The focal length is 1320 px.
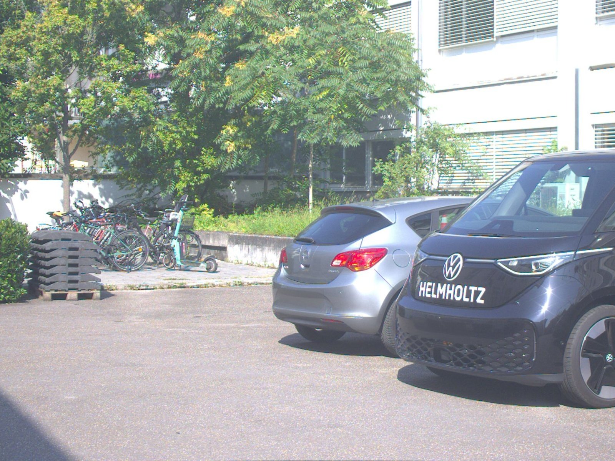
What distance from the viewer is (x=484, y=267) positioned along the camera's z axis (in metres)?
9.61

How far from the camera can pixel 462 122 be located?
93.6 feet

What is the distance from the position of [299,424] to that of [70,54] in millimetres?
19566

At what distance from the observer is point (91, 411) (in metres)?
9.14

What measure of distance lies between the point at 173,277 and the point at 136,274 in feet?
3.79

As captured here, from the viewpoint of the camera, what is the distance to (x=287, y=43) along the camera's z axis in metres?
26.4

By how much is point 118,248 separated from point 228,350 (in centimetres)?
1041

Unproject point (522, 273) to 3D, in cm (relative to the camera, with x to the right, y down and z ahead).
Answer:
(153, 30, 936)

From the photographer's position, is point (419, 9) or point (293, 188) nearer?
point (419, 9)

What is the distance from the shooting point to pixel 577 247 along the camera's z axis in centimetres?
926

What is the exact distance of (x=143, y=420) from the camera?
8807 millimetres

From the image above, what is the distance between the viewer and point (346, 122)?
82.3 ft

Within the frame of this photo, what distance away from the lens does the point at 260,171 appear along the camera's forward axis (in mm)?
29403

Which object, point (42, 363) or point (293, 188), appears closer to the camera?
point (42, 363)

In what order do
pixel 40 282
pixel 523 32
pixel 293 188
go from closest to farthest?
pixel 40 282, pixel 523 32, pixel 293 188

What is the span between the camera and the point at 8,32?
102ft

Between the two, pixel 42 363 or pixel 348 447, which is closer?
pixel 348 447

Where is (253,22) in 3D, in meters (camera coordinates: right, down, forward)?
(-1.09, -4.14, 26.31)

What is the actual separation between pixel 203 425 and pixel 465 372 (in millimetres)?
2217

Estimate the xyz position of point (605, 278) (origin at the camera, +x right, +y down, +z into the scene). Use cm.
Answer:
(208, 33, 919)

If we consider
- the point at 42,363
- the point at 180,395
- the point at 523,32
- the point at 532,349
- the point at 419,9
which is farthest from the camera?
the point at 419,9

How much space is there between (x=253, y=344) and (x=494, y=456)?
5.98 metres

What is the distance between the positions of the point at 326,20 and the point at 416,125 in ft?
9.98
